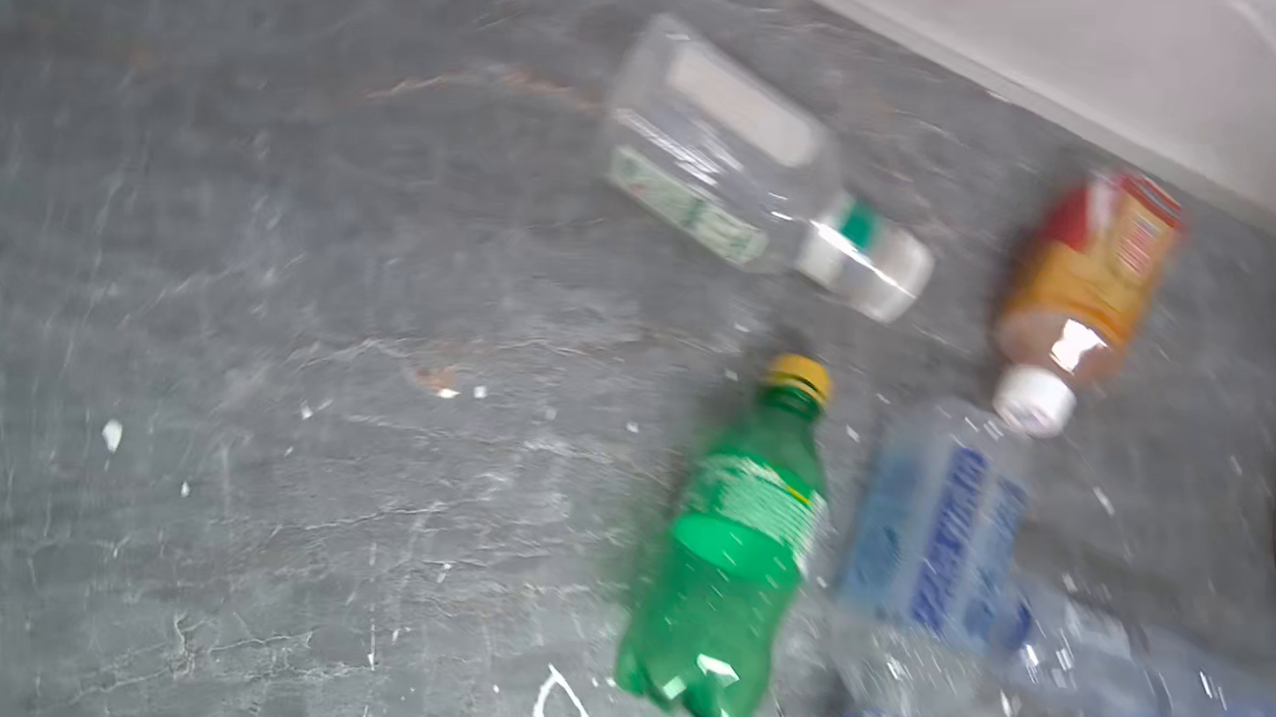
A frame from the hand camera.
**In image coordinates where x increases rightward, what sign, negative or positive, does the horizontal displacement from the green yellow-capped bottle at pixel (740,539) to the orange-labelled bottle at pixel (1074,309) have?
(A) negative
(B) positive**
B

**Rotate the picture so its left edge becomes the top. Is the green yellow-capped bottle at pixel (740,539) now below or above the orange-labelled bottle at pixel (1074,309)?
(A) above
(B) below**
A

